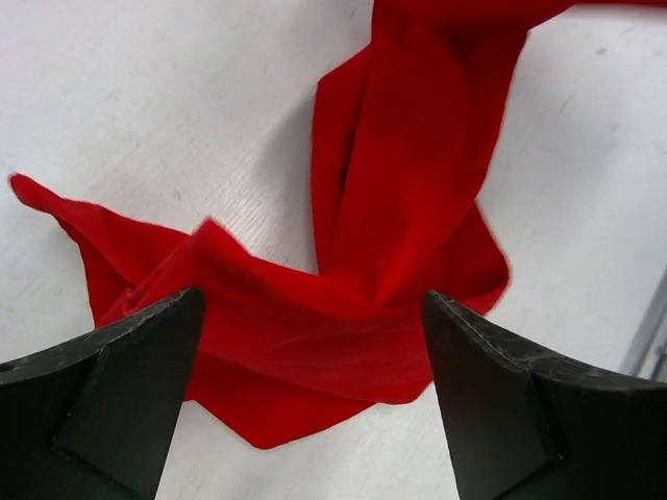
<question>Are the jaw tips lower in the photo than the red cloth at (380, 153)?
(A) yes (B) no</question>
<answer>A</answer>
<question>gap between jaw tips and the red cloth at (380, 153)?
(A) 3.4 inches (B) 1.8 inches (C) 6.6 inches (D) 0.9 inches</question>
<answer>C</answer>
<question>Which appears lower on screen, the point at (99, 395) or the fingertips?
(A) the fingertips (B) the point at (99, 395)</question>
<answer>B</answer>
